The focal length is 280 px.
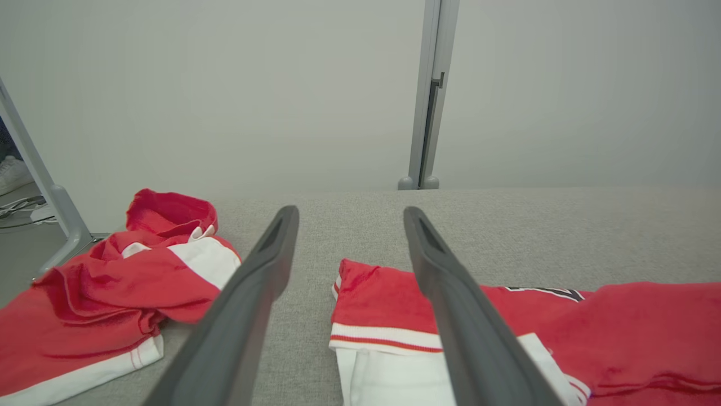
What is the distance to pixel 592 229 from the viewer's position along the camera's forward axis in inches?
12.74

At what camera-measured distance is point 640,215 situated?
356 millimetres

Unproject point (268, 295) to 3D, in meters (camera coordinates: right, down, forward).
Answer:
(-0.025, 0.027, 0.074)

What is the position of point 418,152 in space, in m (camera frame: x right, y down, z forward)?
(0.150, -0.114, 0.710)

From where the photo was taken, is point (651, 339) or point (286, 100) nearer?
point (651, 339)

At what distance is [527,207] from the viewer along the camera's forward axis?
374mm

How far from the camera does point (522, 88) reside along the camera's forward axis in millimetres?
631

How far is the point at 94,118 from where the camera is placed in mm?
639

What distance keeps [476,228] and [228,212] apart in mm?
330

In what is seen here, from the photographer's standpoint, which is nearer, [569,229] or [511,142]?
[569,229]

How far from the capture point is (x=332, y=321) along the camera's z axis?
0.671 feet

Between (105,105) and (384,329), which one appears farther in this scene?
(105,105)

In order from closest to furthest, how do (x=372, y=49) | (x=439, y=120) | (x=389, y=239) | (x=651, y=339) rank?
(x=651, y=339), (x=389, y=239), (x=372, y=49), (x=439, y=120)

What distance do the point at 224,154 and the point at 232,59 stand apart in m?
0.229

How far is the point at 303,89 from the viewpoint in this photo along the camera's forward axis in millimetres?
622

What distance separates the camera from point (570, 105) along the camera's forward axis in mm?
650

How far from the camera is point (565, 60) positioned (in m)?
0.600

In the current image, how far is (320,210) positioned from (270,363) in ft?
0.689

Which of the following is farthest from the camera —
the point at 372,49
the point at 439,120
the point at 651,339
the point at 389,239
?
the point at 439,120

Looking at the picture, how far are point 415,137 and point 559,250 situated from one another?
1.490 ft

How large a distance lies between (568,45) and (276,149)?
71.0 cm

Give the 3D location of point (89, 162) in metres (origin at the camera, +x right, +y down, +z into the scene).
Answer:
(-0.711, -0.092, 0.695)

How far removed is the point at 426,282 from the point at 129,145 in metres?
0.860
